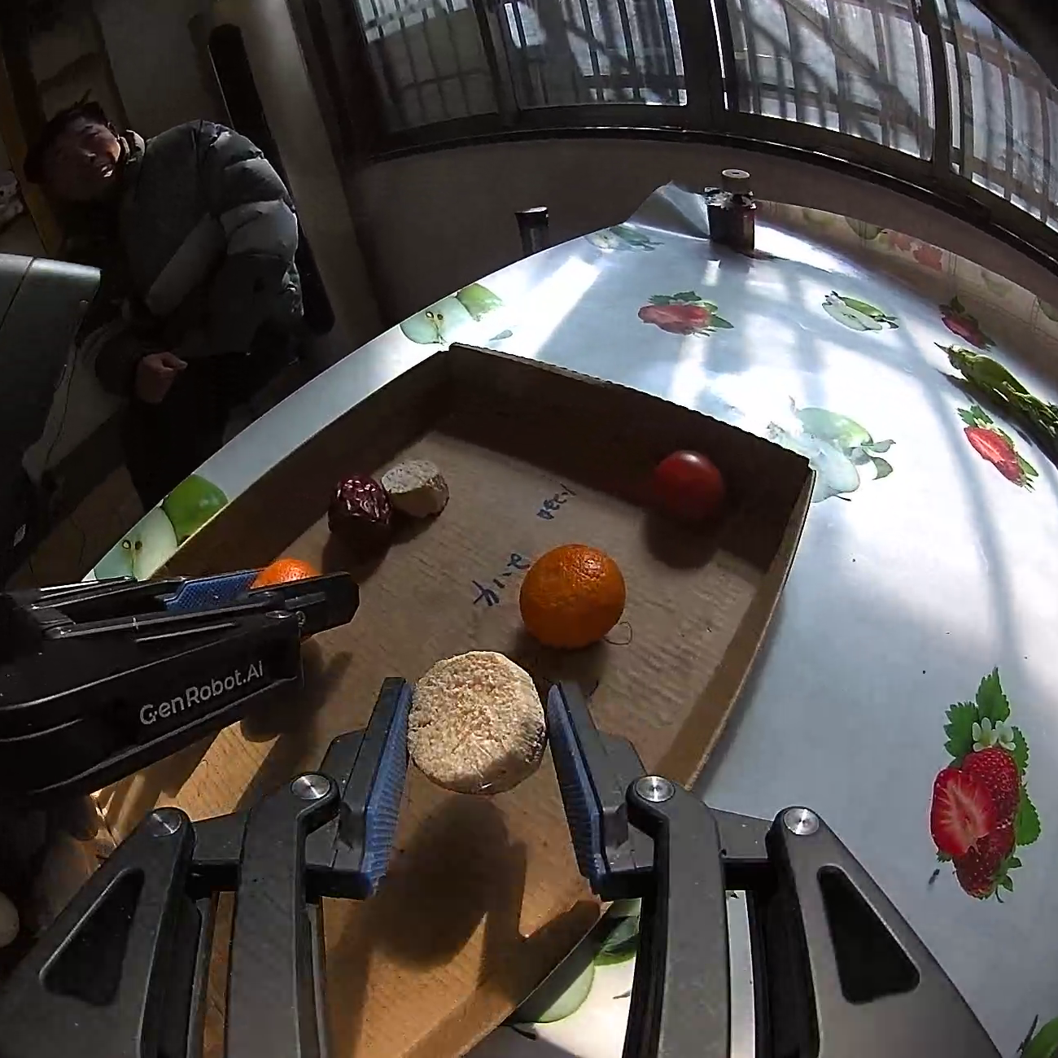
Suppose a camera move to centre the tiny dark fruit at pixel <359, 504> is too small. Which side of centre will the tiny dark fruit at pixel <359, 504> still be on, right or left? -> Left
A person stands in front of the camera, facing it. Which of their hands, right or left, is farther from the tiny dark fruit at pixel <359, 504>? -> Left
